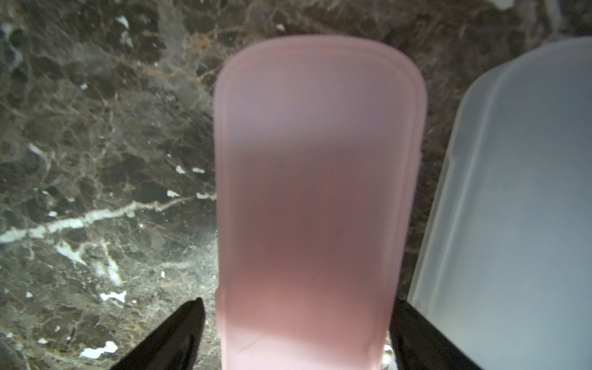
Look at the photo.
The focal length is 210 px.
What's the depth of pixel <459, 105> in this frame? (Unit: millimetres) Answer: Roughly 84 millimetres.
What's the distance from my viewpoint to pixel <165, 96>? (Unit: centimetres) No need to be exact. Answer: Roughly 10 centimetres.
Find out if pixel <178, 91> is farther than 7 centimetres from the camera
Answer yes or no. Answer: Yes.
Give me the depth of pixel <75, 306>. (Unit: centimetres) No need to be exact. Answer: Roughly 13 centimetres.
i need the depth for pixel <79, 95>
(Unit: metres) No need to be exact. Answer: Roughly 0.10 metres.
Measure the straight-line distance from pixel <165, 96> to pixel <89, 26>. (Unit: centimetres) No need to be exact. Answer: Roughly 4 centimetres.
